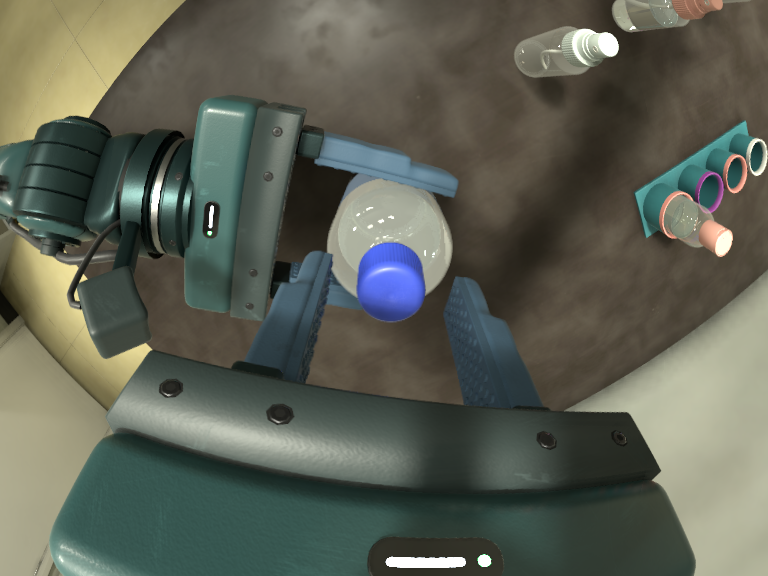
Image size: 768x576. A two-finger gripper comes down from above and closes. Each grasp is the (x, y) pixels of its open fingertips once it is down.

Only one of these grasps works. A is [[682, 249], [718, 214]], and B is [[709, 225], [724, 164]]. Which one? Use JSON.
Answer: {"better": "A", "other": "finger_hits_object"}

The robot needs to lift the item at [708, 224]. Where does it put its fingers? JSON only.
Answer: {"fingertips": [[690, 251], [710, 206]]}

